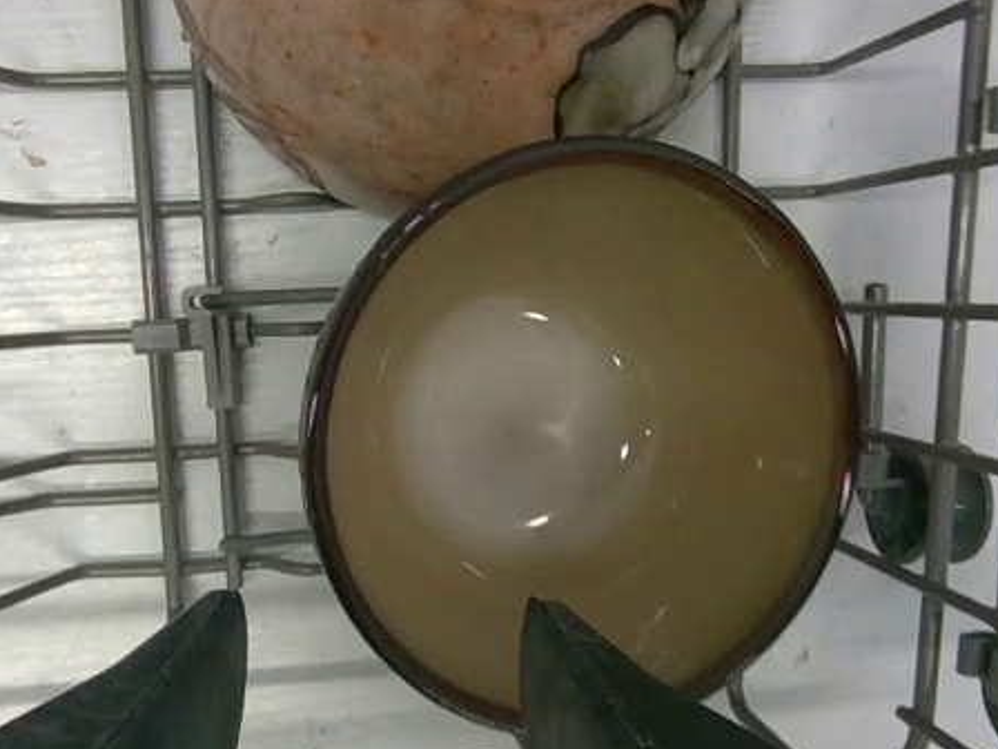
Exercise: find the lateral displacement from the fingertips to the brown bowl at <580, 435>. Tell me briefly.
42 millimetres right, more or less.
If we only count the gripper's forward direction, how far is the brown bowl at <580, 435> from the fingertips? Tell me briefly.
61 millimetres along the approach axis.
